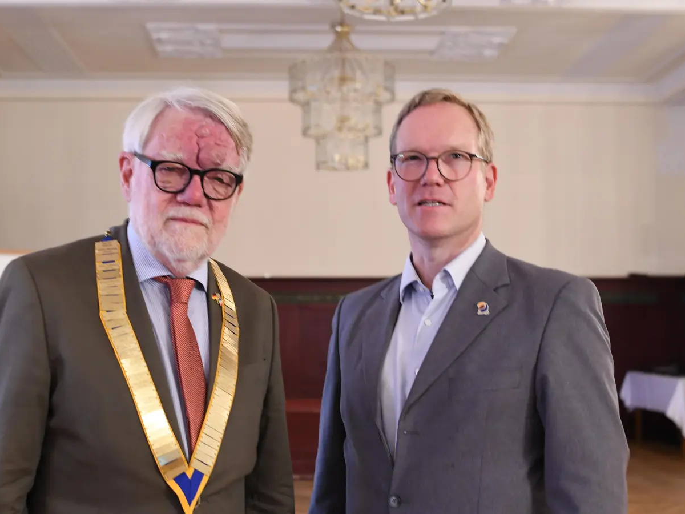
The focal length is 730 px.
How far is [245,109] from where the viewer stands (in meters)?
8.80

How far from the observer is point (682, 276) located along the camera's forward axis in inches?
333

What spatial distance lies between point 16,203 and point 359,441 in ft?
26.4

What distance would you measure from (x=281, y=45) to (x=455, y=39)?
1.81 meters

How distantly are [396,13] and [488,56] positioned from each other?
3784 mm

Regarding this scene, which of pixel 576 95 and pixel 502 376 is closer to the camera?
pixel 502 376

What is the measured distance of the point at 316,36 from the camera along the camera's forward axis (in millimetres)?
7569

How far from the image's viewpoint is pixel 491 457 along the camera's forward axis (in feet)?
4.99

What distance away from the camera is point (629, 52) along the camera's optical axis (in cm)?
798

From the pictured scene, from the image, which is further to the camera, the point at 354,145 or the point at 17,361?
the point at 354,145

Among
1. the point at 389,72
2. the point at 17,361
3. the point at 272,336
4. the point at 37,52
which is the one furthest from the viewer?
the point at 37,52

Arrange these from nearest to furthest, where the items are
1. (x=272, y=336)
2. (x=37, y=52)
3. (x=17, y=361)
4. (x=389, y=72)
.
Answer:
1. (x=17, y=361)
2. (x=272, y=336)
3. (x=389, y=72)
4. (x=37, y=52)

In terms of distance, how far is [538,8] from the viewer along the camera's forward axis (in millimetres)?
6123

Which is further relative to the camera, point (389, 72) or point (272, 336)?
point (389, 72)

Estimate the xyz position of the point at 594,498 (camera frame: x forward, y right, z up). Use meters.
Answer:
(1.46, 0.50, -0.48)

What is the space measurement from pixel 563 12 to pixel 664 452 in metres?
4.40

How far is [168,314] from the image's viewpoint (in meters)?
1.67

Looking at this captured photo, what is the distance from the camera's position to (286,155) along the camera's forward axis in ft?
29.0

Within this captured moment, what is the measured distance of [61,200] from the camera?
8.70 metres

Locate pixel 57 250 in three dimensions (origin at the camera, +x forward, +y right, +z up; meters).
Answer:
(1.62, -0.64, 0.01)

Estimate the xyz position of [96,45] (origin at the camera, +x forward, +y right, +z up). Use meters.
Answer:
(7.66, -2.60, 2.24)

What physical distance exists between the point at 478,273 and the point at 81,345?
2.90ft

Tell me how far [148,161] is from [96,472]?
675 mm
